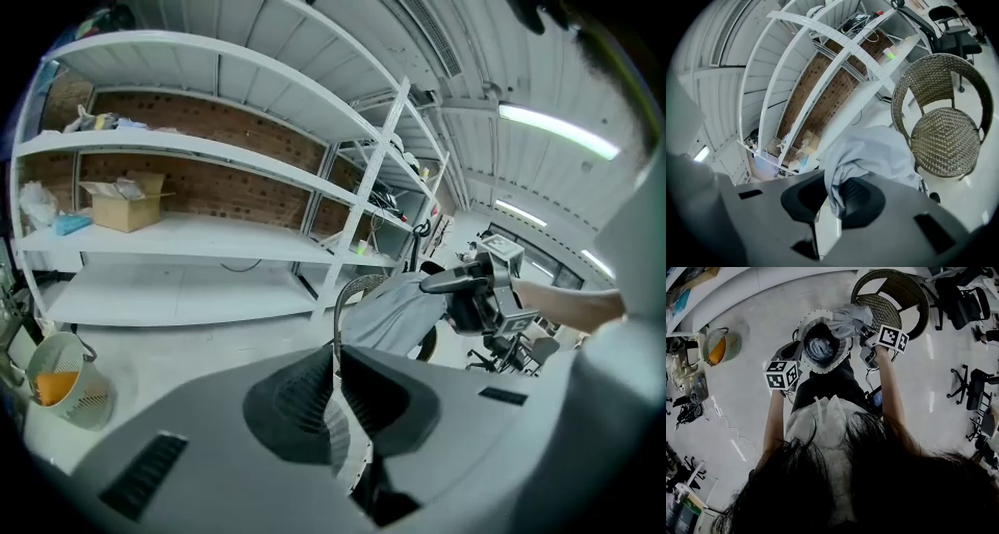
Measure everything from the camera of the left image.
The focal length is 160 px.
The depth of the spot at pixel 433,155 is 49.7 in.
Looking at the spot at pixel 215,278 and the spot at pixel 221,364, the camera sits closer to the spot at pixel 221,364.
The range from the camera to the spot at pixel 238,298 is 37.4 in.
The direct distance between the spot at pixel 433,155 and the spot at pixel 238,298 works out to 87.1 in.
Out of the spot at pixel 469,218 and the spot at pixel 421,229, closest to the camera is the spot at pixel 421,229.
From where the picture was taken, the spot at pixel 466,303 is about 8.1 in away.
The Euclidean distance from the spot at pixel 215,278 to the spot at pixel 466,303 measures 53.5 in.
